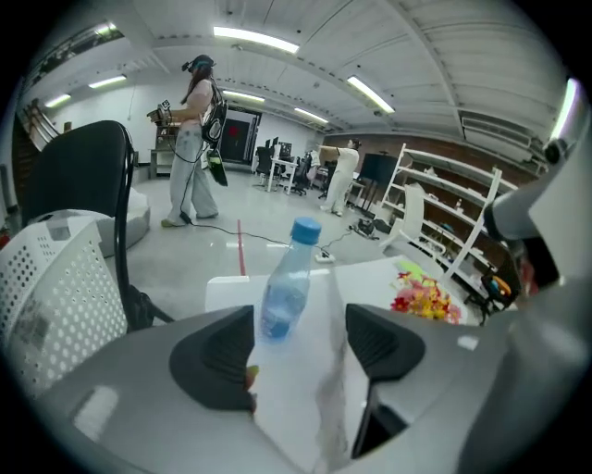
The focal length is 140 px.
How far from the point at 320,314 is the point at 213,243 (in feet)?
3.618

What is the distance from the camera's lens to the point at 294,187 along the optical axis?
12.088ft

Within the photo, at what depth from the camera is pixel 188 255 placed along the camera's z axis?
33.97 inches

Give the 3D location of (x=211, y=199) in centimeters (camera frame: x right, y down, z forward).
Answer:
(-95.8, -40.7, 133.1)

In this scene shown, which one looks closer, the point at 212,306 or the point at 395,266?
the point at 212,306

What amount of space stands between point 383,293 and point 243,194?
263.0cm

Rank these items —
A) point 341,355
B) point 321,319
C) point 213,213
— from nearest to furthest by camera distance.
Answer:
point 341,355, point 321,319, point 213,213

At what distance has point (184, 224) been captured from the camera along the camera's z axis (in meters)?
1.147

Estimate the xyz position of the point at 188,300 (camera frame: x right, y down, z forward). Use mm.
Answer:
(-610, 346, 602)

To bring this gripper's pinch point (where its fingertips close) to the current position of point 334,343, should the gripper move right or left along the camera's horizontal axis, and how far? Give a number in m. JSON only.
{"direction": "right", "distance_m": 0.062}

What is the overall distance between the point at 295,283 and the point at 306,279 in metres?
0.015

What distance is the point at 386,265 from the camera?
1.915ft

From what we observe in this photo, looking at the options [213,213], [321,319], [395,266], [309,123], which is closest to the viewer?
[321,319]

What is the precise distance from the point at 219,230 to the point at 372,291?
1.348m

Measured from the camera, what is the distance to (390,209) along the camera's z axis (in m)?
3.050

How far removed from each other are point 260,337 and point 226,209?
1.826 metres

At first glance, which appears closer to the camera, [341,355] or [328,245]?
[341,355]

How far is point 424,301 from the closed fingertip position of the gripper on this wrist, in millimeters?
196

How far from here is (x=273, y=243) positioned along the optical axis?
131.1 cm

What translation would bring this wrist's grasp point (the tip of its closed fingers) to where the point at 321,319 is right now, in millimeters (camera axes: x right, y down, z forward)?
(40, 134, 177)

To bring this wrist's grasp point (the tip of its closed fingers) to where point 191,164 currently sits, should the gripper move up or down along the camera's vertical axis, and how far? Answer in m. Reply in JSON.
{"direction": "up", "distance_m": 0.678}

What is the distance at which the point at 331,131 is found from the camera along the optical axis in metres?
5.103

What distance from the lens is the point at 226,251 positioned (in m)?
1.038

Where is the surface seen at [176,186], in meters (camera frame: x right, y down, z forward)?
(-1.070, -0.437, 0.931)

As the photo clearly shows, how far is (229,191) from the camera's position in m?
2.439

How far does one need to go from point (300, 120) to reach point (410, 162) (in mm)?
4178

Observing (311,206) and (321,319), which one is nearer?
(321,319)
